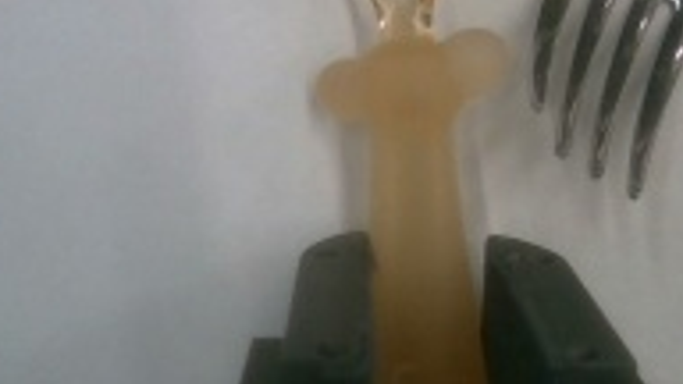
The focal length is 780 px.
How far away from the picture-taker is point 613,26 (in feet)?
0.394

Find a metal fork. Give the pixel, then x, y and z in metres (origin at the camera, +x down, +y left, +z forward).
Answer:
[638, 16], at (-0.027, -0.046, 0.120)

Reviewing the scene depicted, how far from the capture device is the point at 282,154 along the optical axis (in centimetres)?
11.5

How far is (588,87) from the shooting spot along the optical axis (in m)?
0.119

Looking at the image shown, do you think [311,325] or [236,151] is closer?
[311,325]

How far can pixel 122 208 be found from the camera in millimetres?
112

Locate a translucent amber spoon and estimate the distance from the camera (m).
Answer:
(414, 140), 0.093 m

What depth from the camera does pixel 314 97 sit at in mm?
117

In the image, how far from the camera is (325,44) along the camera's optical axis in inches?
4.65

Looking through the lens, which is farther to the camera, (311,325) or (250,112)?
(250,112)

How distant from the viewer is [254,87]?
0.116 meters

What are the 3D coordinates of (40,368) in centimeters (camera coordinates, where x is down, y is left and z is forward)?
(2.5, 4.2, 10.7)

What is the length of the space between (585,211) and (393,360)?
1.75 inches

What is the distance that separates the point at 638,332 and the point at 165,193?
72 mm

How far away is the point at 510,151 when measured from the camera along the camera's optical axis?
117mm

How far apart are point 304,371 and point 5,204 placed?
0.062 metres

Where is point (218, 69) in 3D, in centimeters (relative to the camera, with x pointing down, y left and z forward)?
(-1.8, 1.8, 11.7)

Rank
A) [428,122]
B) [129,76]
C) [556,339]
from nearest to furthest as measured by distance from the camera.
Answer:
1. [556,339]
2. [428,122]
3. [129,76]
